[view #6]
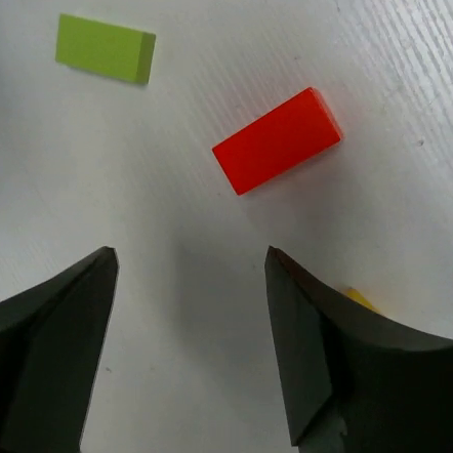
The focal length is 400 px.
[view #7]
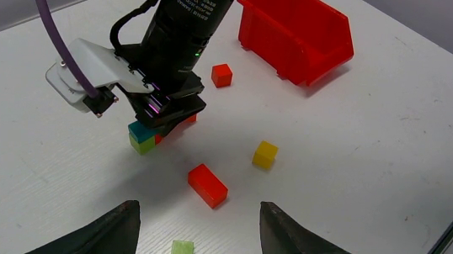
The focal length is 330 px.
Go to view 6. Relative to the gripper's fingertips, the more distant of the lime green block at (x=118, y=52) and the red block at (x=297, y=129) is the lime green block.
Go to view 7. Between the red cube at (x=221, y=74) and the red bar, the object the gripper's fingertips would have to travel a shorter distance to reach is the red bar.
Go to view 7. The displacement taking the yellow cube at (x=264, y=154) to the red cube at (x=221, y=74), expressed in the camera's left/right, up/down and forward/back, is 5.5 cm left, 12.7 cm up and 7.2 cm forward.
